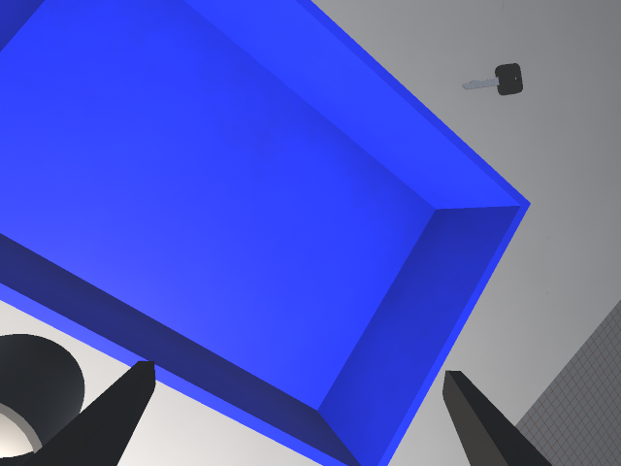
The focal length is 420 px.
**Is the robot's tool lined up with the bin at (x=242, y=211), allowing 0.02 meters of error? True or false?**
false

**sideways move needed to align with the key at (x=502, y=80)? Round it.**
0.15 meters to the right

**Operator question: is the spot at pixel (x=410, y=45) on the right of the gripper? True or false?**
true

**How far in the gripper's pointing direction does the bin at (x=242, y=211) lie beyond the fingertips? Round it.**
0.14 meters

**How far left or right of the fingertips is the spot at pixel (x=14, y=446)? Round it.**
0.15 meters to the left

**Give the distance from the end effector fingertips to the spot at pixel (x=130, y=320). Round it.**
0.12 meters

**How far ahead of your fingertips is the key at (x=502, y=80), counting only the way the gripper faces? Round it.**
0.23 meters

